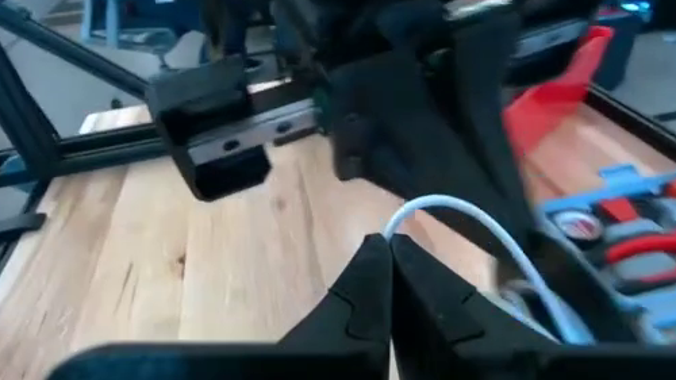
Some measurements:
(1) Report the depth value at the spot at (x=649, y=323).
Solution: 29.3 centimetres
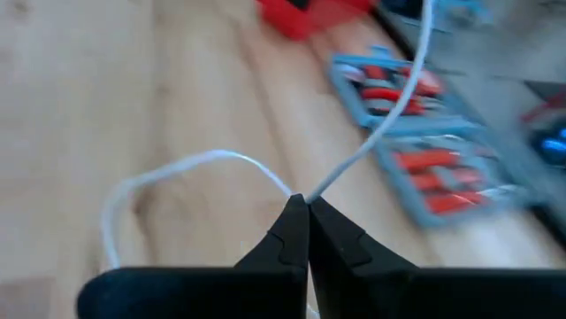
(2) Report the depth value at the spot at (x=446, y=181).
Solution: 31.5 centimetres
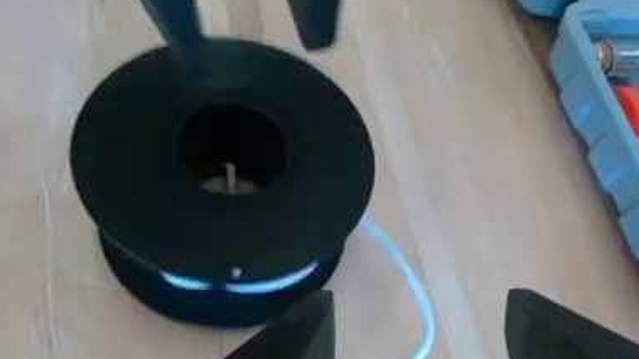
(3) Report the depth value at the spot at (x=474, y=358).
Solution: 14.3 centimetres
